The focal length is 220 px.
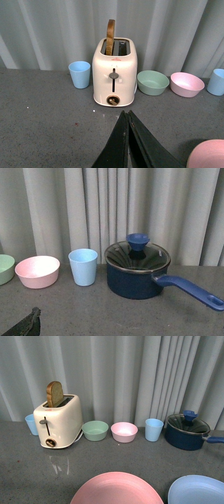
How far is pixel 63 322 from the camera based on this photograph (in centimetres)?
47.1

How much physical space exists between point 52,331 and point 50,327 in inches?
0.46

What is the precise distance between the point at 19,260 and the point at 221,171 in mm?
643

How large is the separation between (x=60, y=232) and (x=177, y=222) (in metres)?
0.352

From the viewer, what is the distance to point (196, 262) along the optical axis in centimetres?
70.4

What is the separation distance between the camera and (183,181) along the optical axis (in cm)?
62.1

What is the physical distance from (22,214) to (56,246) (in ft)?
0.445

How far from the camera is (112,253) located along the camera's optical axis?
1.900ft

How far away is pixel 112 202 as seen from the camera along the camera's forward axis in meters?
0.609

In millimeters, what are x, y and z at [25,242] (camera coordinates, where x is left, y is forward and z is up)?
(273, 707, 29)

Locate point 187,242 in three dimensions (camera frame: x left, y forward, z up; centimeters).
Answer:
(-23.0, 67.9, 2.7)

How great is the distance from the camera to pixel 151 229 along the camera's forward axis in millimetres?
678

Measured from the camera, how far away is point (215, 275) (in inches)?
25.68

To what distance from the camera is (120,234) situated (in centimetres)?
65.5

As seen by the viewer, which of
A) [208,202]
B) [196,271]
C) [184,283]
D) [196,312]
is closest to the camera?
[184,283]

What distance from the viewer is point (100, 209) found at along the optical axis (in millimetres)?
618

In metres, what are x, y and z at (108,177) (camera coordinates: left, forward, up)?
(0.009, 0.581, 0.189)

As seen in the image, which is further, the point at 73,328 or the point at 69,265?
the point at 69,265

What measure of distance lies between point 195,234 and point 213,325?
0.925 ft

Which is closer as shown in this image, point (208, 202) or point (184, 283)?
point (184, 283)

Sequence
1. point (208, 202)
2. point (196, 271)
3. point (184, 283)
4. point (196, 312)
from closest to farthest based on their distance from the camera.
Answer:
point (184, 283)
point (196, 312)
point (208, 202)
point (196, 271)

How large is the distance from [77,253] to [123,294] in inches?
6.77

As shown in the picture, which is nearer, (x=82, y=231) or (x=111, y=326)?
(x=111, y=326)
